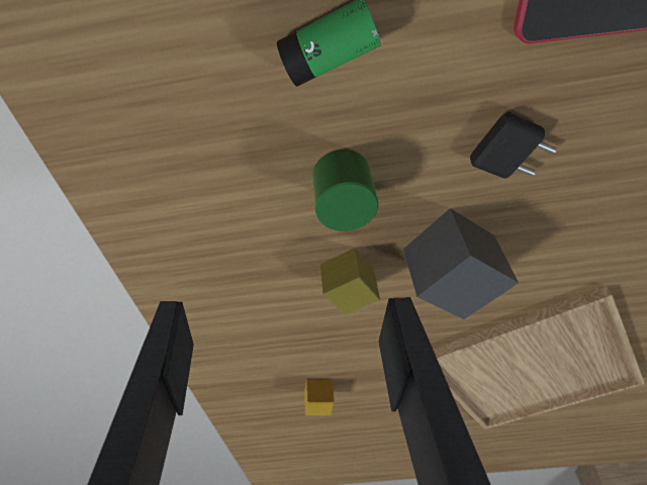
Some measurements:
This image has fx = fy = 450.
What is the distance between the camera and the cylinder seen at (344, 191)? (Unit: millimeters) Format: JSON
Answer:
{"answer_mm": 279}
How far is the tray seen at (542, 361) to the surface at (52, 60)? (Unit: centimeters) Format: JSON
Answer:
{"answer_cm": 51.4}
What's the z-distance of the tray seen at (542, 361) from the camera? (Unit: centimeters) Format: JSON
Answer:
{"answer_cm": 49.7}
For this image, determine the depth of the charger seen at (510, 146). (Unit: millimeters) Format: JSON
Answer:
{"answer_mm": 296}
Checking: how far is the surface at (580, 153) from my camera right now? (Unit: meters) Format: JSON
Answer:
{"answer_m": 0.321}
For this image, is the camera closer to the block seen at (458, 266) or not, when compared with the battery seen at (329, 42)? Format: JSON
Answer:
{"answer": false}
